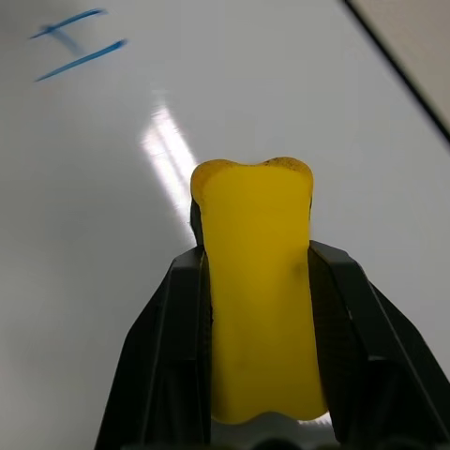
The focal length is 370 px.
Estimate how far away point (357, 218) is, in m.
0.122
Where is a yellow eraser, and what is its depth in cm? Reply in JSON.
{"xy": [254, 291], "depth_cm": 8.9}
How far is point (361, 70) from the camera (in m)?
0.140
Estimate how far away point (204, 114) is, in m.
0.133
